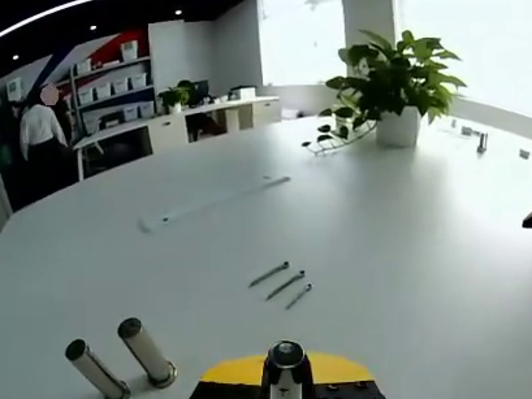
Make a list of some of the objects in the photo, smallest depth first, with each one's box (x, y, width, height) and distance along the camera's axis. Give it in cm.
green potted plant: [316, 30, 150, 117], 62.7 cm
white cabinet: [147, 114, 42, 39], 247.6 cm
green potted plant: [159, 87, 30, 26], 274.9 cm
white storage bin: [78, 87, 16, 18], 339.5 cm
white storage bin: [120, 40, 18, 22], 351.5 cm
white storage bin: [113, 77, 16, 18], 372.5 cm
white storage bin: [124, 104, 14, 18], 403.3 cm
white storage bin: [138, 101, 18, 17], 420.2 cm

